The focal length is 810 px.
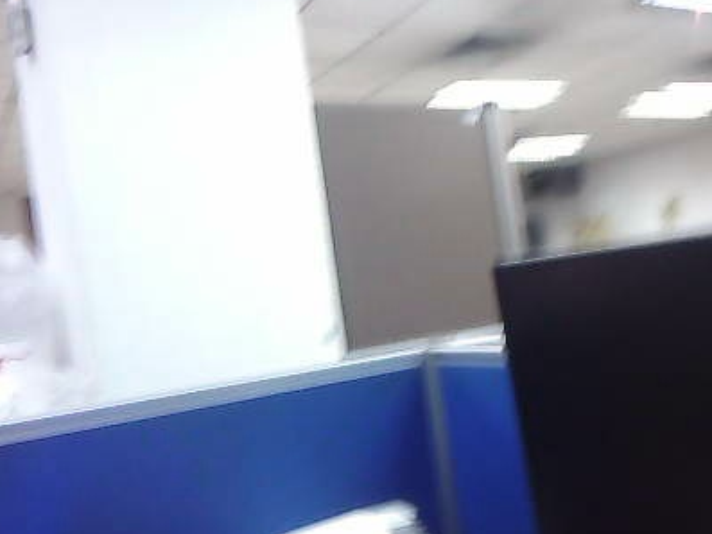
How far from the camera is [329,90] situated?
15.517ft

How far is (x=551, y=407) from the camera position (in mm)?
605

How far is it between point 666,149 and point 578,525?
4575 millimetres

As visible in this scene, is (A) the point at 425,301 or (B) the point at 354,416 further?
(A) the point at 425,301

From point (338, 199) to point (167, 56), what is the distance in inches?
19.63

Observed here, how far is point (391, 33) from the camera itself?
13.323 ft

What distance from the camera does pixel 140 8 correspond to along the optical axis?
75.20 inches

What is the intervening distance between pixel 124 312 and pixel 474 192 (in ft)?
2.979

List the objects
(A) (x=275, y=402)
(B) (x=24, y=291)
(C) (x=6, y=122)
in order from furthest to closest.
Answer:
(C) (x=6, y=122) > (B) (x=24, y=291) > (A) (x=275, y=402)

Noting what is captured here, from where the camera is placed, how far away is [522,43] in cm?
433.0

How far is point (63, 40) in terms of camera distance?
183.5 cm

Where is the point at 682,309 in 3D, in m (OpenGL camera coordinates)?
(0.199, -0.026, -0.481)

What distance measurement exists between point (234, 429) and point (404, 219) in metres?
1.189

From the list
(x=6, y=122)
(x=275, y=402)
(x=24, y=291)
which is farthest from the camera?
(x=6, y=122)

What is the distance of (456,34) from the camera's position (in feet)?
13.639

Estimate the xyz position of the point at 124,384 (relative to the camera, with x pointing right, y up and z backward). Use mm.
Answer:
(-492, -253, -1808)

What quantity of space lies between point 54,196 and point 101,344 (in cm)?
40.0

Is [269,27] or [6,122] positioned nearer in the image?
[269,27]

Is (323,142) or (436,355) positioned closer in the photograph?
(436,355)

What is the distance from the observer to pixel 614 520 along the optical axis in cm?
56.0

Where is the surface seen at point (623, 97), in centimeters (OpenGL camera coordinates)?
(164.5, 104.7, -492.2)

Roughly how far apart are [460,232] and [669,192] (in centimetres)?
309.9

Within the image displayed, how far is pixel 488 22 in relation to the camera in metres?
4.048
